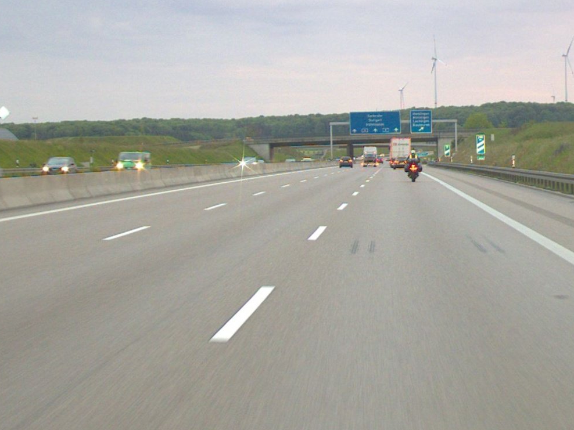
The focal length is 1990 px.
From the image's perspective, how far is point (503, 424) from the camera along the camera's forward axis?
10.8m

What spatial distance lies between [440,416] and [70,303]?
8.73 meters

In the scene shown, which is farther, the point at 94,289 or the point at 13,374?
the point at 94,289

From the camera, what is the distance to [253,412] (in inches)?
443

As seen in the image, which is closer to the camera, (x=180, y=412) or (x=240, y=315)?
(x=180, y=412)

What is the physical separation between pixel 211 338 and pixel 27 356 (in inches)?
68.8

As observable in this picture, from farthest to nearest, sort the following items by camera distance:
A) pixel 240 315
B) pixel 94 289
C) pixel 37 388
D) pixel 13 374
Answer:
pixel 94 289, pixel 240 315, pixel 13 374, pixel 37 388

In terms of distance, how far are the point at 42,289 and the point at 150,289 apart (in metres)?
1.14

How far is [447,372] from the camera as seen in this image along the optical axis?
13413 mm

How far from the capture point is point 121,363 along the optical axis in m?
13.9

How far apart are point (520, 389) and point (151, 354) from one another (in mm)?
3241

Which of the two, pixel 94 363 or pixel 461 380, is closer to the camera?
pixel 461 380

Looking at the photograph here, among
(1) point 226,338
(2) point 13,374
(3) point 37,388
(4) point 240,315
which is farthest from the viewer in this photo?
(4) point 240,315

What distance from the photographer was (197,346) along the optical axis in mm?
15028

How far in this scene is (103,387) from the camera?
493 inches

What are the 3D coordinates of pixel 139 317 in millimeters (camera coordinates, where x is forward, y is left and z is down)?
(17648, 1297, 892)

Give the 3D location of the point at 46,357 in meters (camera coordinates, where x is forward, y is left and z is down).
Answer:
(14.42, 1.73, 1.01)

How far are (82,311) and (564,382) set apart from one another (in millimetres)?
6654

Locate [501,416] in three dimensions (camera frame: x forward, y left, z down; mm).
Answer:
(11169, -1205, 1125)

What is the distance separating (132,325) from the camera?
17.0m

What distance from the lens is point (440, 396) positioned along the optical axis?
12015 millimetres

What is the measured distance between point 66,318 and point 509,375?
5.54m

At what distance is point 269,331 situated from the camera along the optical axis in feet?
53.6
